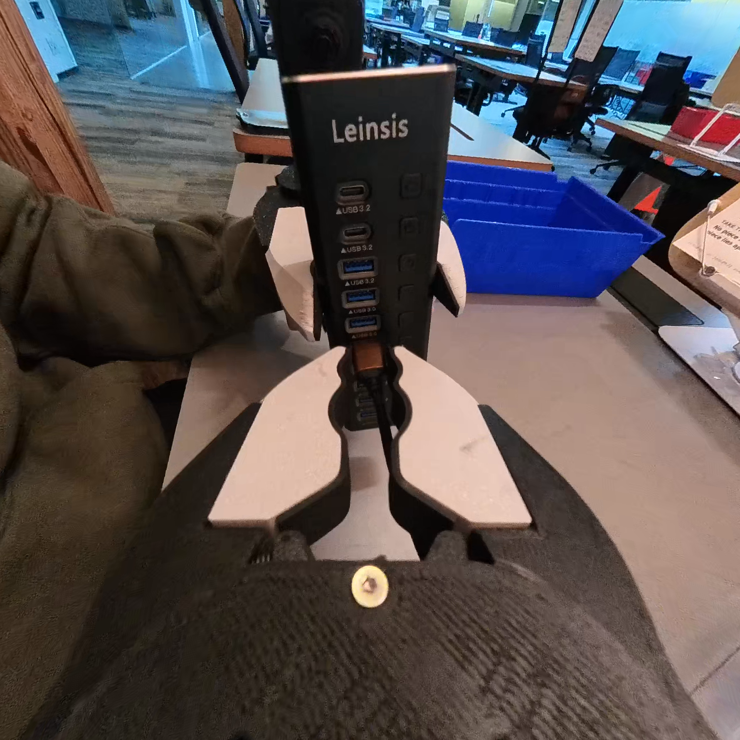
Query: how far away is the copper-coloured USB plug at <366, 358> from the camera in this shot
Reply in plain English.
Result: That's 0.14 metres.
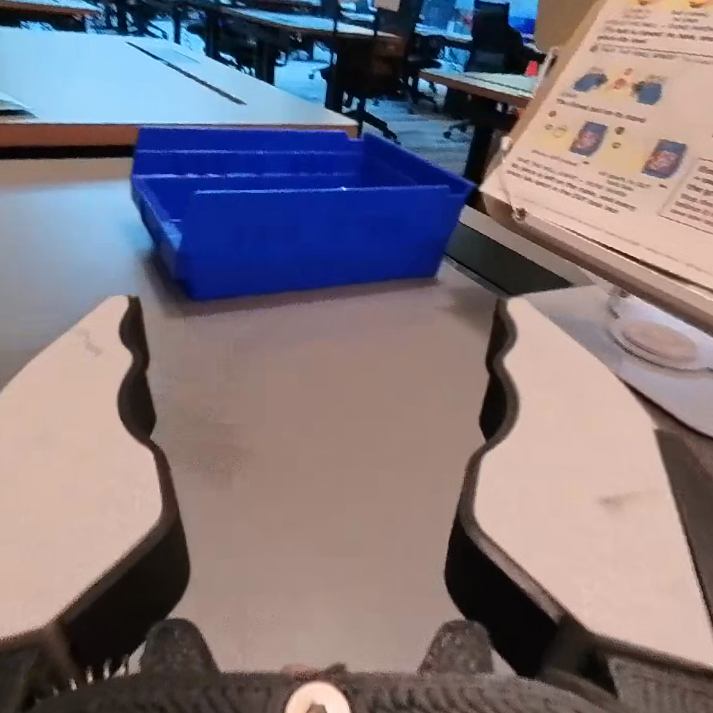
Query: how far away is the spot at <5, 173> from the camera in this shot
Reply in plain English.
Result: That's 0.66 metres.
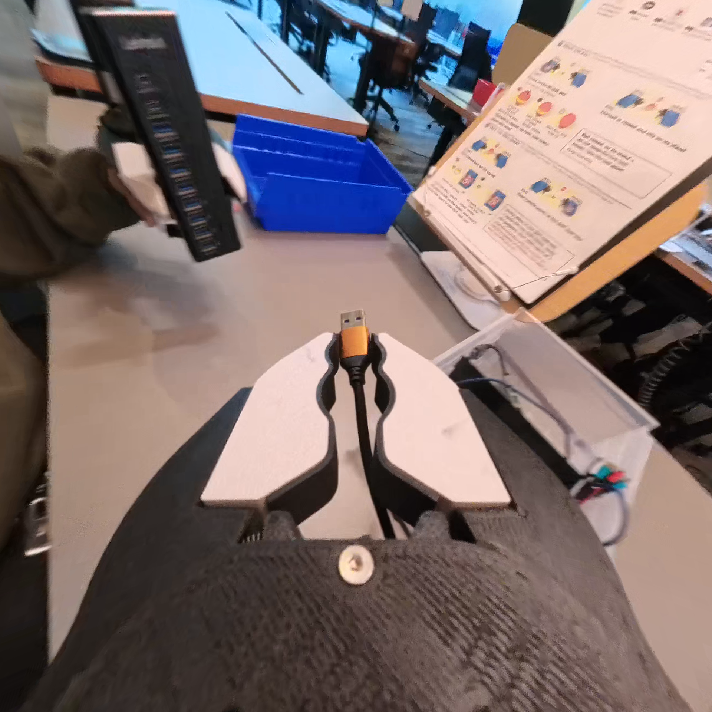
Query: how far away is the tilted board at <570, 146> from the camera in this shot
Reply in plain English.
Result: That's 0.41 metres.
